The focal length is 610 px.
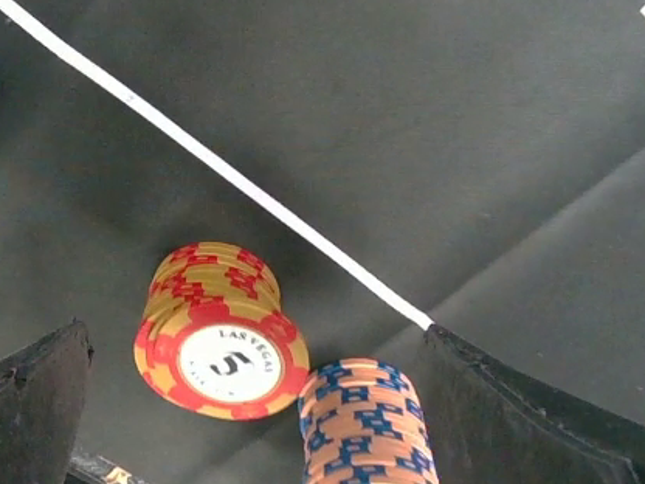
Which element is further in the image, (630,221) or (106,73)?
(630,221)

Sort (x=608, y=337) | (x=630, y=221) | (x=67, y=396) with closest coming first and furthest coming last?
(x=67, y=396), (x=630, y=221), (x=608, y=337)

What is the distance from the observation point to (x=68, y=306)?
0.189m

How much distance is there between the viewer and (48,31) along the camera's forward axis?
0.475 feet

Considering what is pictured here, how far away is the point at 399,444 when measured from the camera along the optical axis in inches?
6.86

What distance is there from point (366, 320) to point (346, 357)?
1.7 centimetres

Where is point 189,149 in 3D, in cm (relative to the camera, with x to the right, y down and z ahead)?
(-3.6, -2.5, 16.2)

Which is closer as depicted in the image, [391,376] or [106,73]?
[106,73]

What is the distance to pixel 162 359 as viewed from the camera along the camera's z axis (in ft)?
0.499

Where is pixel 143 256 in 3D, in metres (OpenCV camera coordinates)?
(-0.054, 0.004, 0.179)

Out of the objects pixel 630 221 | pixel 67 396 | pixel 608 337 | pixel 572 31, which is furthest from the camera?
pixel 608 337

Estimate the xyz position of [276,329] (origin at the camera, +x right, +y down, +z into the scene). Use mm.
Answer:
(-11, 21, 148)

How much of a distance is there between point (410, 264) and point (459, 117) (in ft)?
0.149

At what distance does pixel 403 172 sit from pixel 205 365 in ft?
0.239

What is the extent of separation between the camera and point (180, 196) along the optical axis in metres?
0.169

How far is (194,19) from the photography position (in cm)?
14.5

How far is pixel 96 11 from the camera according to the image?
0.143 m

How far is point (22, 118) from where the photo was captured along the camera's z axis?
0.156 m

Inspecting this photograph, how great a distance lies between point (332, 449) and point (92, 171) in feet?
0.343

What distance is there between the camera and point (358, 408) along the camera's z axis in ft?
0.606

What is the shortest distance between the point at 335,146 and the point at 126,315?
0.088 meters

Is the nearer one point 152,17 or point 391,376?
point 152,17

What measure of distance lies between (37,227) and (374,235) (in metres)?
0.100
